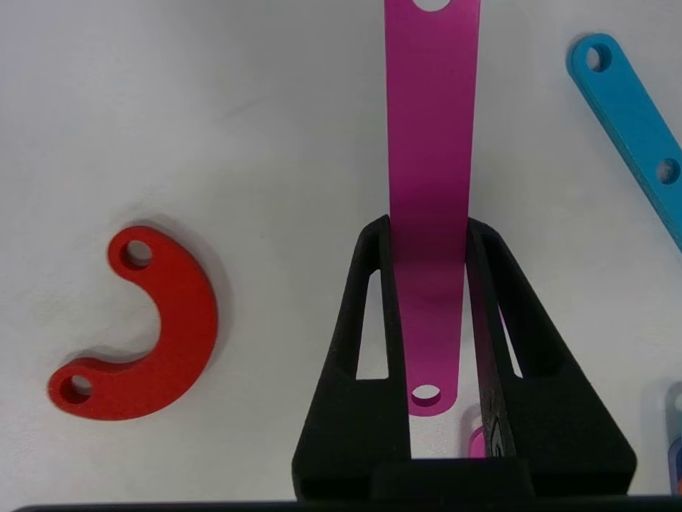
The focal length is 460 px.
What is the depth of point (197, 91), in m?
0.155
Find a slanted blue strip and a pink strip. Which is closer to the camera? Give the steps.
Slanted blue strip: pixel (611, 86), depth ≈ 16.7 cm
Pink strip: pixel (431, 38), depth ≈ 10.0 cm
Compare the depths: 10.0 < 16.7
Closer: pink strip
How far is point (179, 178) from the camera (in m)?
0.157
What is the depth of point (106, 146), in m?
0.153
